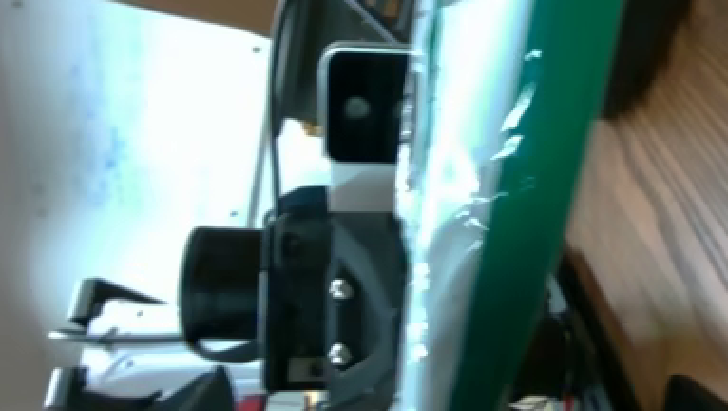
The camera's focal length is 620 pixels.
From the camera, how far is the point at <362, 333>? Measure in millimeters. 204 mm
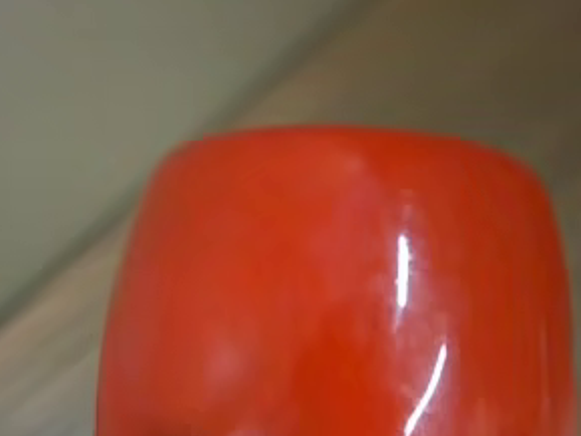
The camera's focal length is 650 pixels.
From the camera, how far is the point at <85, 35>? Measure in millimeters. 245 mm
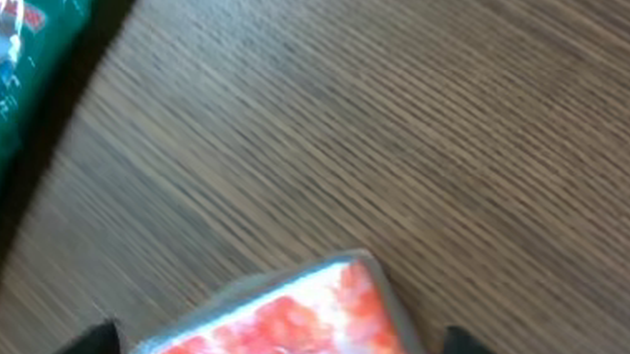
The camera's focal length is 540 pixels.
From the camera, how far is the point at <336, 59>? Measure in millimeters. 161 mm
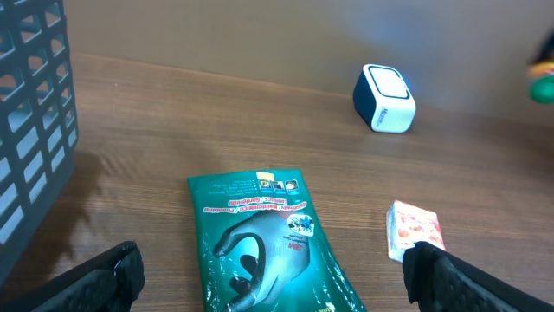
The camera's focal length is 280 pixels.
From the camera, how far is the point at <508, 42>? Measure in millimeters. 611 mm
